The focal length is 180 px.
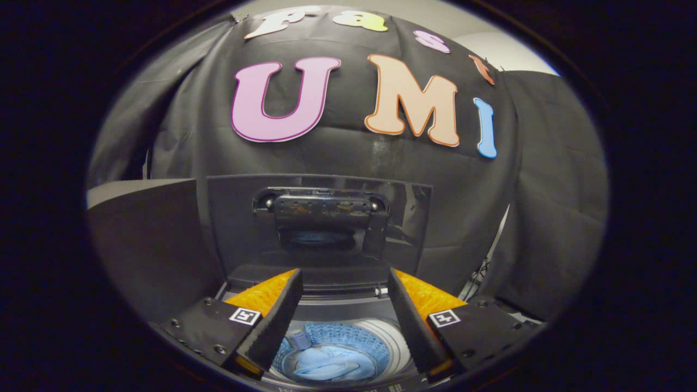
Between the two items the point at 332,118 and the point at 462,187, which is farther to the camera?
the point at 462,187

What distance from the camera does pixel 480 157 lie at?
0.499m

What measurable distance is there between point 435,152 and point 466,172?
6.06 inches

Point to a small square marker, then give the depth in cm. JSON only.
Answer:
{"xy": [244, 316], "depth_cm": 5.5}

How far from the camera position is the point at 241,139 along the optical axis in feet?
1.222

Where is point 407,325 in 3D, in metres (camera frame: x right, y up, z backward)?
(0.031, -0.080, -0.074)

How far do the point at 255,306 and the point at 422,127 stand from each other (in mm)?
521

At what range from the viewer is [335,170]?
42.8cm

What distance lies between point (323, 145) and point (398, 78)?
307mm

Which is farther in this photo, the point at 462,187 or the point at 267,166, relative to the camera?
the point at 462,187

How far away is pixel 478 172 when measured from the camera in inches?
20.24

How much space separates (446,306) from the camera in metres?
0.074

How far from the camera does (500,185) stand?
1.835 ft

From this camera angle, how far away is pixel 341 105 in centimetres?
38.1

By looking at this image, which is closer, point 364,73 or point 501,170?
point 364,73

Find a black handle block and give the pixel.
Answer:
[321, 214]

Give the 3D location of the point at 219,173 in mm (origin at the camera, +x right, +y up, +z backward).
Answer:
(-366, 92, -385)

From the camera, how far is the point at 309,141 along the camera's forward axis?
0.399 m

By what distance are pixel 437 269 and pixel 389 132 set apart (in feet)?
1.933
